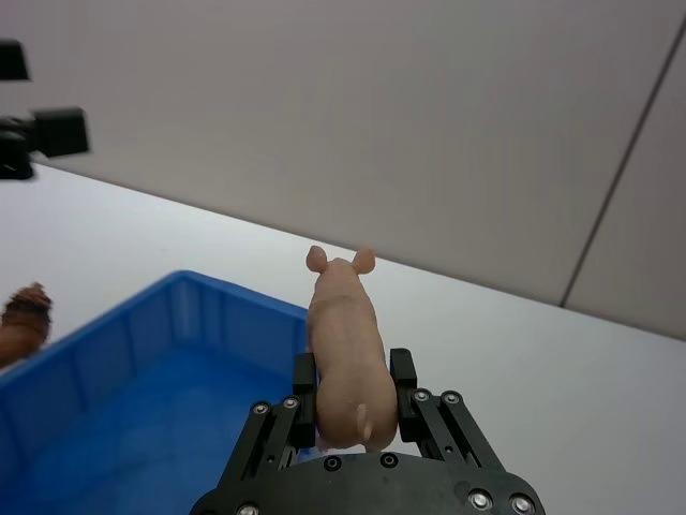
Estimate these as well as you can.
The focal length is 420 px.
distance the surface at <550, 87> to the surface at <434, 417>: 44.6 centimeters.
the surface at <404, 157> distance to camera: 54.3 centimeters.
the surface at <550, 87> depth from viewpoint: 45.5 centimeters.
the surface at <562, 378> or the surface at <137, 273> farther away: The surface at <137, 273>.
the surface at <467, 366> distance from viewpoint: 42.6 centimeters.
